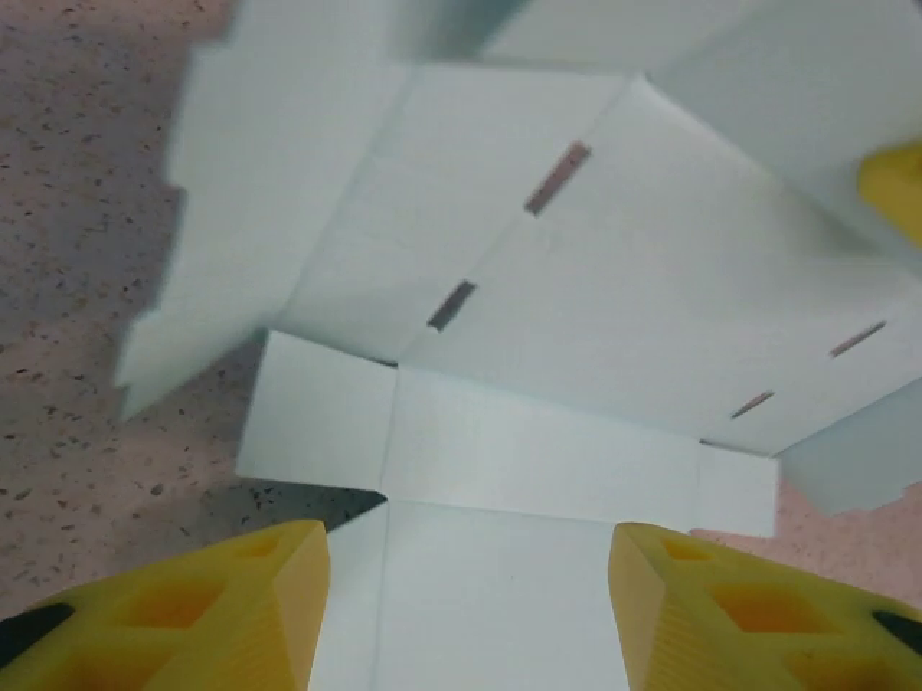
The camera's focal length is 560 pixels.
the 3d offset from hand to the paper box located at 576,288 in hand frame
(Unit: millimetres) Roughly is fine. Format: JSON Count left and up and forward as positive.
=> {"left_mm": -29, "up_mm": 16, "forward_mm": 79}
